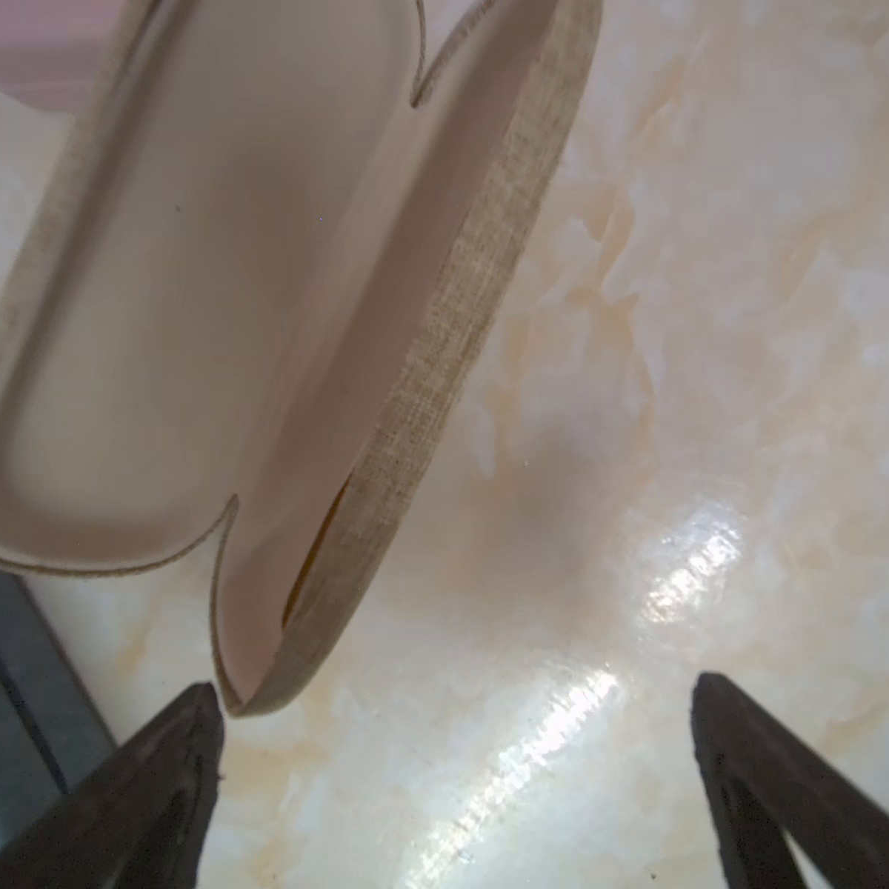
forward gap from the gripper tips along the gripper's pointing direction to the tan case at (276, 238): 9cm
finger-to-pink case at (34, 44) gap: 18cm
the tan case at (276, 238) L/R of the gripper: Left
gripper-frame vertical shift to the tan case at (276, 238): Up: 7cm
